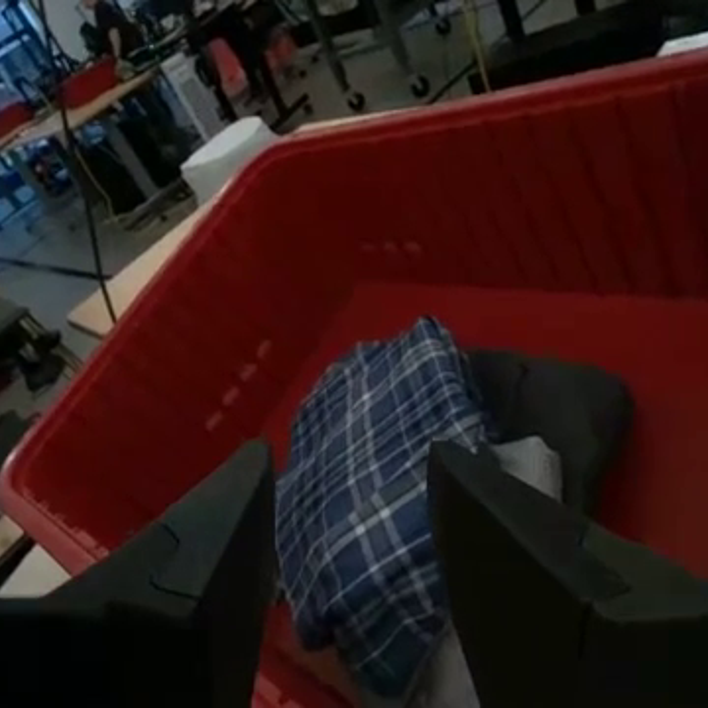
Can you tell me the distance from the gripper's fingers to the shirt at (390,396) (inches)? Digits only.
Answer:
13.2
